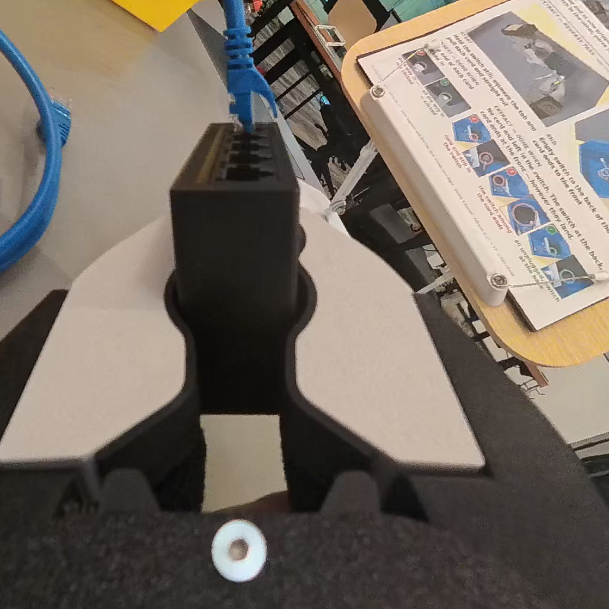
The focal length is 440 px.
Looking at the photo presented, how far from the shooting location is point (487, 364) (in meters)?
0.085

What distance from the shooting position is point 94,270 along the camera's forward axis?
9.3cm

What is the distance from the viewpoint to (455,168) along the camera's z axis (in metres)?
0.386

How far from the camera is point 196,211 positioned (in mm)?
77

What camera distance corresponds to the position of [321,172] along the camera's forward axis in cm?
315.6

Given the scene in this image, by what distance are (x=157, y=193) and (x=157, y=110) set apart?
0.097 meters

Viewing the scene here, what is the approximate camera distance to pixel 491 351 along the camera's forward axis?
4.103 m

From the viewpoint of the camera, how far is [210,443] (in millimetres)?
204

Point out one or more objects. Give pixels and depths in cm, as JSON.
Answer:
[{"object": "switch", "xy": [233, 228], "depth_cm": 8.0}]

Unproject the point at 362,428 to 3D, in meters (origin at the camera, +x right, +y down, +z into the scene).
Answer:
(0.008, 0.018, 0.072)

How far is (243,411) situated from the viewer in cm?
10.1

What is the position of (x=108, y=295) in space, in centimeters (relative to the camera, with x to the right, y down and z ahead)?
(-4.1, -0.2, 8.7)

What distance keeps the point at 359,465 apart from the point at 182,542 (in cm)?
2.9
